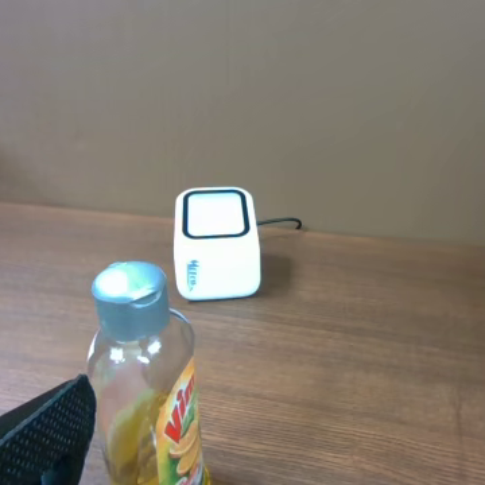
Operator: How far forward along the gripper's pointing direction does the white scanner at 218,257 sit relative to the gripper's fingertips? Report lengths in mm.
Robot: about 333 mm
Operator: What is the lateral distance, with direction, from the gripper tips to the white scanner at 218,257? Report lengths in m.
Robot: left: 0.092 m
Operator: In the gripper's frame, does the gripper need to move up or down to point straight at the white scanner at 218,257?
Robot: down
